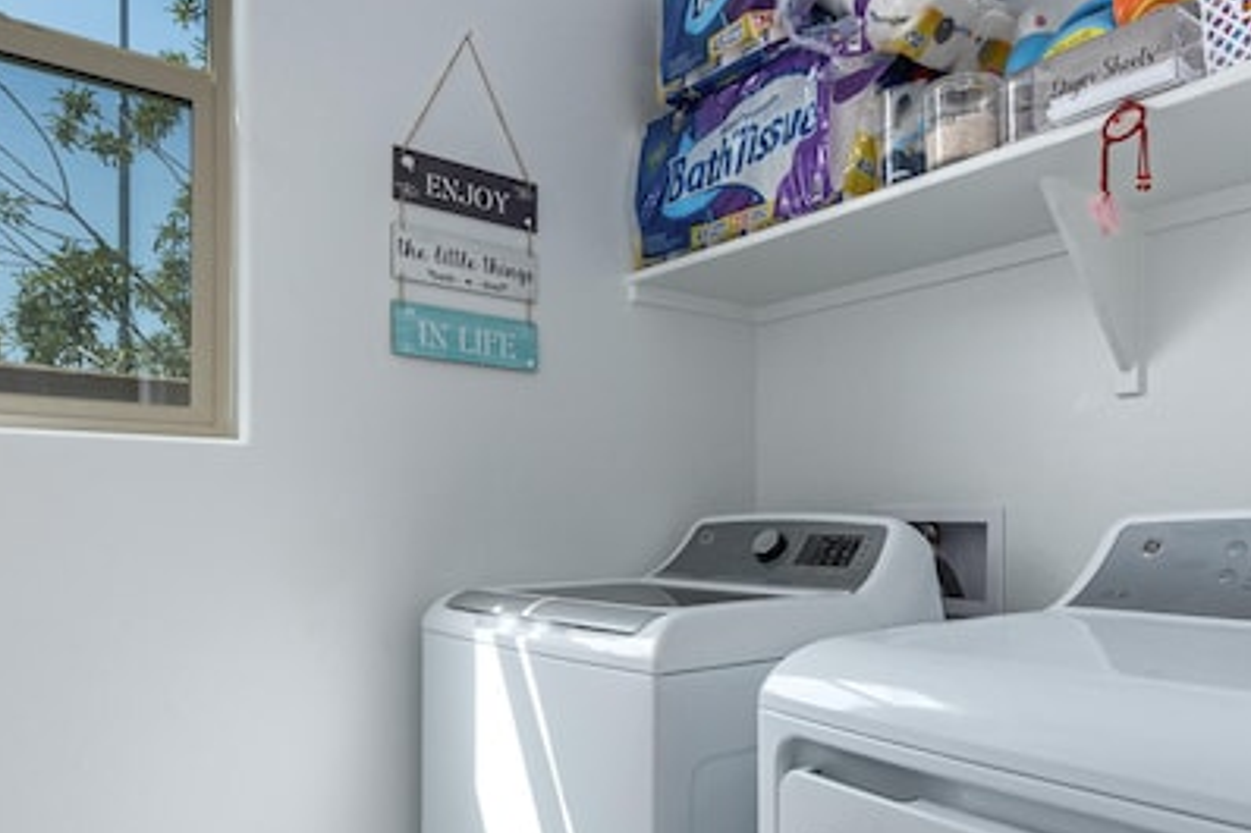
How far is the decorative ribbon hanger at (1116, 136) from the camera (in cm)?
123.6
